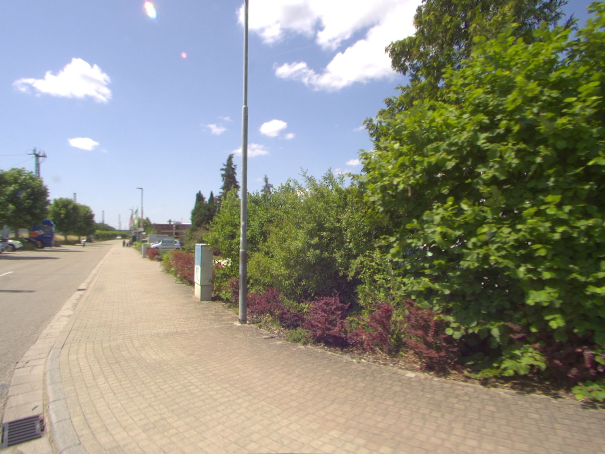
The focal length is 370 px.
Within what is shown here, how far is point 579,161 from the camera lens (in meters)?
3.54

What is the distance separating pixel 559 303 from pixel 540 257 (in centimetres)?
41

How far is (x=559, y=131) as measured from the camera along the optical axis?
3455 millimetres

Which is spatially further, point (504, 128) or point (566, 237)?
point (504, 128)

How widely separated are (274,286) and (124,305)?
395 centimetres

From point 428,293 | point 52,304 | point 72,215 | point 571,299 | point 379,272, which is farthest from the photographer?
point 72,215

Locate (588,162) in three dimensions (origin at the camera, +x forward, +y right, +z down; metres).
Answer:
(3.72, 2.74, -0.60)

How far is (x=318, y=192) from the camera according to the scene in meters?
6.76

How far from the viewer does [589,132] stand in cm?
339

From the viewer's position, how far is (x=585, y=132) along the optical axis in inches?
134

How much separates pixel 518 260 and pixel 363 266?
240 centimetres

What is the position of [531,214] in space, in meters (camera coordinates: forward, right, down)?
(3.69, 2.20, -0.12)

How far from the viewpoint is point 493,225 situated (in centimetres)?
397

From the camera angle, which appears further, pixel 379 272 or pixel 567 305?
pixel 379 272

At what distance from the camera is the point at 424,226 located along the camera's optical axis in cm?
475

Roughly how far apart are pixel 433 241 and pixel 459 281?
1.69ft

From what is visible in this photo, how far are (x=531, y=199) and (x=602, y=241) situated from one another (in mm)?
651

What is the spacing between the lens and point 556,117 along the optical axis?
3.53 metres

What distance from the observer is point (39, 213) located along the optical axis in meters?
40.7

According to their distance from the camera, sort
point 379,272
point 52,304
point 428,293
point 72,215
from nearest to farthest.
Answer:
point 428,293, point 379,272, point 52,304, point 72,215

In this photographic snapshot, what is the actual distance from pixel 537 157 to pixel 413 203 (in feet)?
4.45

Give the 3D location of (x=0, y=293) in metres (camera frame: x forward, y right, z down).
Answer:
(9.77, -8.27, 1.75)

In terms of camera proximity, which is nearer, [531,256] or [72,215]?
[531,256]
